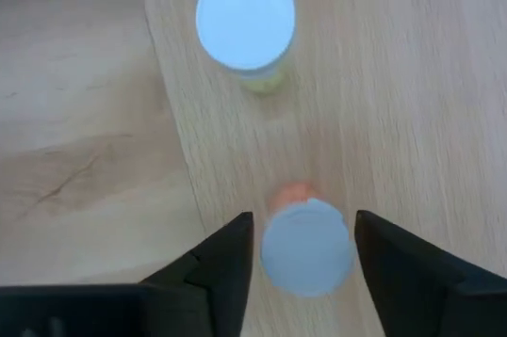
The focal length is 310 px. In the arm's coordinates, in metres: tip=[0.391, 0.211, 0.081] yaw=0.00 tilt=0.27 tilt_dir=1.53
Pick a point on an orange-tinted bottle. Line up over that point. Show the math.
Orange-tinted bottle: at (303, 247)
Where the gripper would land: (304, 225)
Gap right in the picture ≈ -0.003 m
Gap up in the picture ≈ 0.001 m
Picture right, in the arm's axes = (cos(yaw), sin(yaw)) = (cos(0.00), sin(0.00)) = (1.000, 0.000)
Picture up, in the arm's axes = (-sin(yaw), cos(yaw)) = (0.000, 1.000)
Move = gap right * picture right + gap up * picture up = -0.003 * (1.000, 0.000) + 0.001 * (0.000, 1.000) = (-0.003, 0.001) m
Goal = tip + move = (0.391, 0.211) + (-0.003, 0.001) = (0.388, 0.212) m
Length of the move = sqrt((-0.003)^2 + 0.001^2) = 0.003 m
Already lined up (within 0.02 m)? 0.003 < 0.02, so yes
